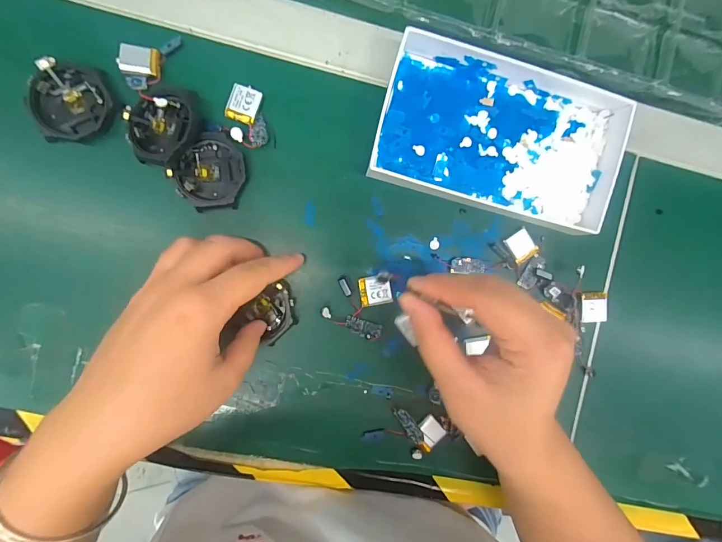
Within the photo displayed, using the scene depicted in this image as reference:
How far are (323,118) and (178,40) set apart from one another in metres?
0.110

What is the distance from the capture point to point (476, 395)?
17.9 cm

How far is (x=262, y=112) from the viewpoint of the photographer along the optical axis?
0.257 meters

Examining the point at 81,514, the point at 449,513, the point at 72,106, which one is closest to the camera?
the point at 81,514

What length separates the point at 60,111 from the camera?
0.241m

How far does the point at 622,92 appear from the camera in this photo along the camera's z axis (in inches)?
11.05

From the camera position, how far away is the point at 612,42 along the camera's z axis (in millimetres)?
282

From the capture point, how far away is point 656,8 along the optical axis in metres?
0.280

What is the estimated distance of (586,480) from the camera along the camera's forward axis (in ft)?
0.734

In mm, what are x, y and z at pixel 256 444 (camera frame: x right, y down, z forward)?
(-78, 130, 268)

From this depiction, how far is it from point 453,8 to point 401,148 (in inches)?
4.54

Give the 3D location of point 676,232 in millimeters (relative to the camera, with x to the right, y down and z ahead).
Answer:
(516, -63, 584)

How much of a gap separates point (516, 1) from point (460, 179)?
0.148 metres

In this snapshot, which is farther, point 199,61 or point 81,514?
point 199,61

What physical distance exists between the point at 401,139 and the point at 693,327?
61.7cm

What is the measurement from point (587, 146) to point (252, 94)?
0.250 meters

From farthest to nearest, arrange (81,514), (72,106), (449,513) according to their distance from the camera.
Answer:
(449,513), (72,106), (81,514)

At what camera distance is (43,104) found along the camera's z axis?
0.777 ft

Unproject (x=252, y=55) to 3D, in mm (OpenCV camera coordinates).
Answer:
(-78, -155, 257)

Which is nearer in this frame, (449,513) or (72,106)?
(72,106)

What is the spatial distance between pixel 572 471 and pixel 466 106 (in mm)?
252

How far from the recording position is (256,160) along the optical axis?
25.9 centimetres
